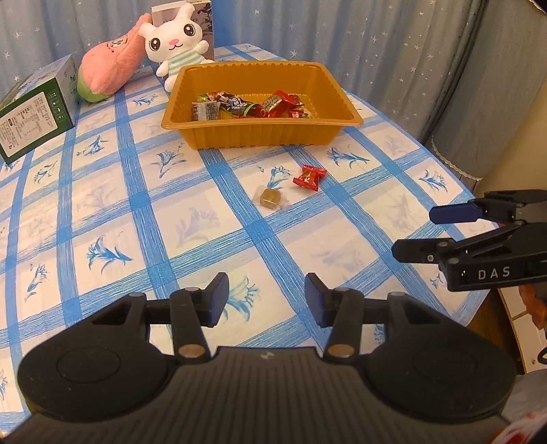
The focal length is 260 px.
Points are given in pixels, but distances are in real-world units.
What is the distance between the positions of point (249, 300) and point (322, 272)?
8.0 cm

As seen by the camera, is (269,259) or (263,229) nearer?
(269,259)

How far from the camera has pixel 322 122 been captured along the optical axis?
31.0 cm

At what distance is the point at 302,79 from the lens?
1.452 feet

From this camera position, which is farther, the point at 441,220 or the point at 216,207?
the point at 216,207

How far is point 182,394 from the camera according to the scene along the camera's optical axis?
0.143 ft

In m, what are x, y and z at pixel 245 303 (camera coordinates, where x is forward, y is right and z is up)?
(0.235, -0.021, -0.084)

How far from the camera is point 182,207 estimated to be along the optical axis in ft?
0.979

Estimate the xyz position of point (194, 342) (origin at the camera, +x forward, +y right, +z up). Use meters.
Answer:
(0.064, -0.020, -0.036)

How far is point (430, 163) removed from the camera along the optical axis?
37.2cm

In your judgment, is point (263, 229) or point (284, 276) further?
point (263, 229)

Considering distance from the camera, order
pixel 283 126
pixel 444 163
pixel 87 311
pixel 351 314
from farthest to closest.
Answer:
pixel 444 163 → pixel 283 126 → pixel 87 311 → pixel 351 314

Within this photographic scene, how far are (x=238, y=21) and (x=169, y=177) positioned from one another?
0.662 meters

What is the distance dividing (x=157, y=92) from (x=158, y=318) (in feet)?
1.740

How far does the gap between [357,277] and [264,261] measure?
0.330ft

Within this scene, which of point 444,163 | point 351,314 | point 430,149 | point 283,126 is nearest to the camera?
point 351,314

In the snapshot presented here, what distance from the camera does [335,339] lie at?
6.5 cm

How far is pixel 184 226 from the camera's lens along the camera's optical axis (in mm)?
282

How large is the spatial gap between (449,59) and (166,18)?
1179 mm

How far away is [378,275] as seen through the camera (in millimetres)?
255

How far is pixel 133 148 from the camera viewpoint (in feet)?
1.175

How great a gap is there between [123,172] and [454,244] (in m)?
0.394

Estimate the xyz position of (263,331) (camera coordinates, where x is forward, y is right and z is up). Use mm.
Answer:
(219, -3, -107)
